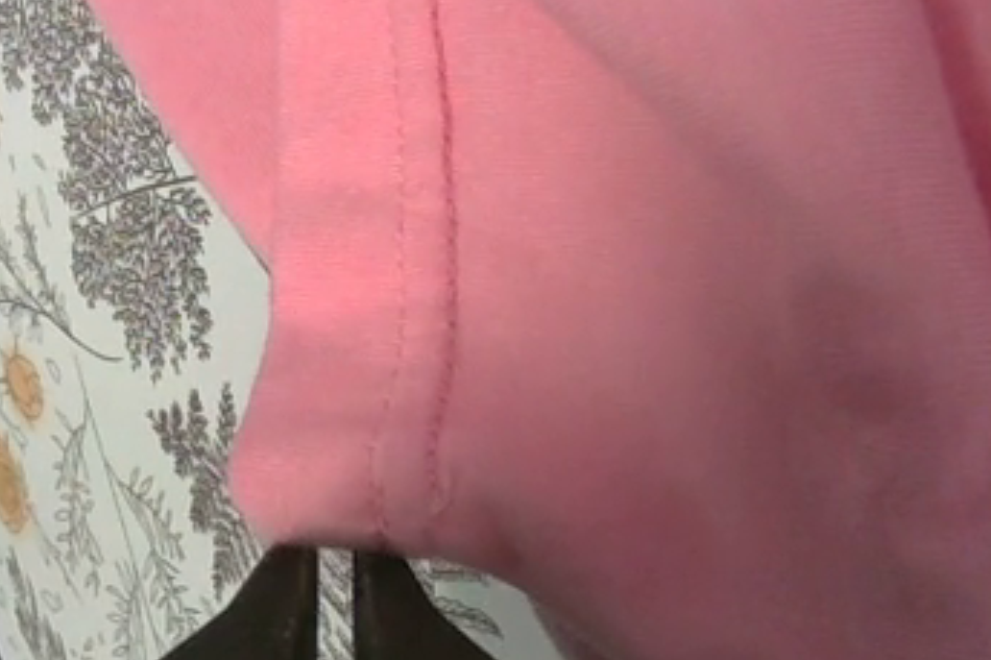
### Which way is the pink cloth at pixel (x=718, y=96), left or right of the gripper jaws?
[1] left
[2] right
[2]

